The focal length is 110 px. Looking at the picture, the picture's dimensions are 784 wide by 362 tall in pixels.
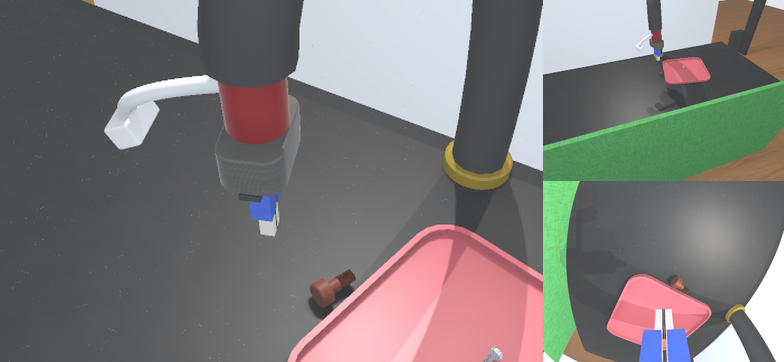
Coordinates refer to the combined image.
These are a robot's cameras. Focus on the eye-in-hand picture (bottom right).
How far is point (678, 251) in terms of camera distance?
281 millimetres

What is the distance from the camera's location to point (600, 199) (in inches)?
8.46

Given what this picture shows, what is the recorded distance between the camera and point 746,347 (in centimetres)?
23.4

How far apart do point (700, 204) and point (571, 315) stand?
3.019 feet

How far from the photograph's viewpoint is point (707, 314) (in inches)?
14.64

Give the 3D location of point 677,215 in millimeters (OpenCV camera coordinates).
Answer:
(32, -130, 244)

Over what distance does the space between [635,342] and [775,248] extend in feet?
2.244

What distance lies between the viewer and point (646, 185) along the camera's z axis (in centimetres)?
21.0

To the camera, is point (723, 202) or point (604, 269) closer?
point (723, 202)

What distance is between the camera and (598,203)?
0.218 meters

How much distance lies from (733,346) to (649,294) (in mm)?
626

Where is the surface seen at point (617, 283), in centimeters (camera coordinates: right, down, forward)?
(-13.4, 3.5, 31.3)

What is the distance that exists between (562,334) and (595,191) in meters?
0.799

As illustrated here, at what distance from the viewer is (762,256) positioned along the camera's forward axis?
292 millimetres

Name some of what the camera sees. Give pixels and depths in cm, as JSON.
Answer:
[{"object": "tray", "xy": [644, 306], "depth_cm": 34.6}, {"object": "bolt", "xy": [679, 284], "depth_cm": 28.6}]

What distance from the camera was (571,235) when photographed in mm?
244

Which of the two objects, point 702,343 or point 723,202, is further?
point 702,343

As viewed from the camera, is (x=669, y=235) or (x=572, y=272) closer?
(x=669, y=235)
